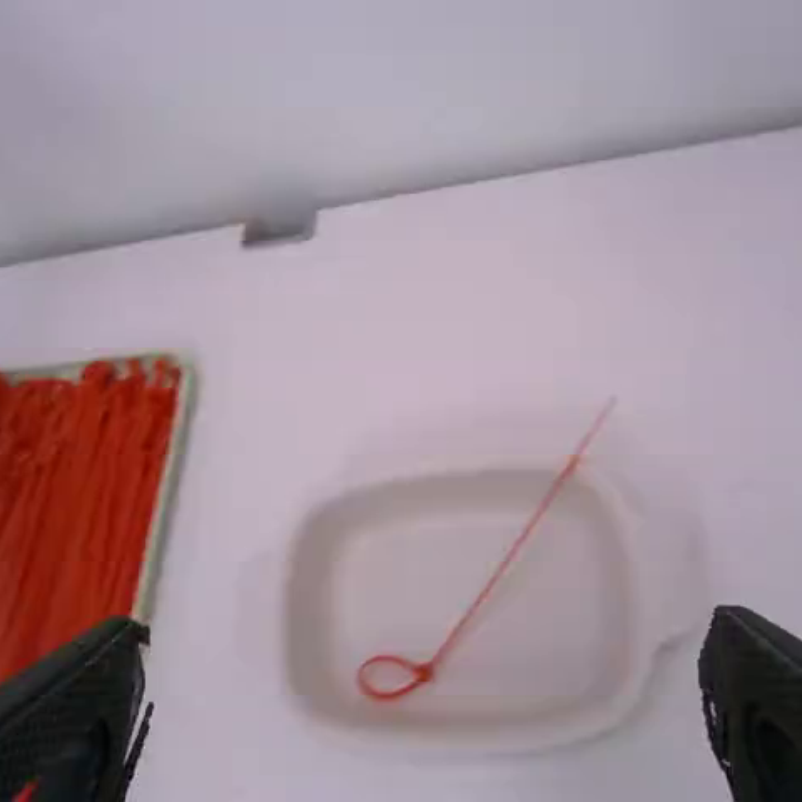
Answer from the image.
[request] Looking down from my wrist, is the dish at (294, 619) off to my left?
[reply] yes
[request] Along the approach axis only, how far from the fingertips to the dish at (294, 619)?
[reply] 202 mm forward.
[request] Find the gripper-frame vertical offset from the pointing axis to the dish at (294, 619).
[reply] 188 mm down.
